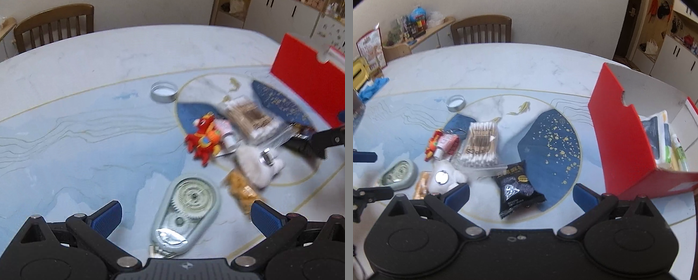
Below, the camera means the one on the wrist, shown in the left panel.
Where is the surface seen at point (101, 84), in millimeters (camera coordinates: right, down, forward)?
(-119, -92, 312)

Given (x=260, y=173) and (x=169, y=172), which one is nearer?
(x=260, y=173)

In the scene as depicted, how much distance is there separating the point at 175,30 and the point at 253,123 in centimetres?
43.2

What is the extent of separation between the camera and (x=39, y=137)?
0.747 feet

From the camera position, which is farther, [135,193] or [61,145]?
[61,145]

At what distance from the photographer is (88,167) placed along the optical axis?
0.678 feet

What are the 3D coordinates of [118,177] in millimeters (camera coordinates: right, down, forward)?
(-57, 38, 202)

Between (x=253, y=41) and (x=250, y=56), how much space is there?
16.4cm

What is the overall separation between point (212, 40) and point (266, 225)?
533mm

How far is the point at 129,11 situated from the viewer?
103.6 centimetres

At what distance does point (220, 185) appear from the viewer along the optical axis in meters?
0.205

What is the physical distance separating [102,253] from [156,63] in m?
0.366

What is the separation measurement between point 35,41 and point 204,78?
1053mm

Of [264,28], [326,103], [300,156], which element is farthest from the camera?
[264,28]

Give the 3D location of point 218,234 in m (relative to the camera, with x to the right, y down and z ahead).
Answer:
(0.042, 0.088, 0.168)

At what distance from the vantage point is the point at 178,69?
1.195ft

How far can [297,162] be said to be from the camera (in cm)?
23.8

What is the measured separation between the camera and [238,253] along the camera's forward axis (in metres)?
0.155

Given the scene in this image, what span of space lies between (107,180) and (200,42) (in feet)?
1.429

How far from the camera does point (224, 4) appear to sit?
2585 millimetres

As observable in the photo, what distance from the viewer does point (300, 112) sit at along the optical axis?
1.058 feet

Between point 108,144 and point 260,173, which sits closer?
point 260,173

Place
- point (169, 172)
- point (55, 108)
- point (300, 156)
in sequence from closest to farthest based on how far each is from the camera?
point (169, 172) < point (300, 156) < point (55, 108)
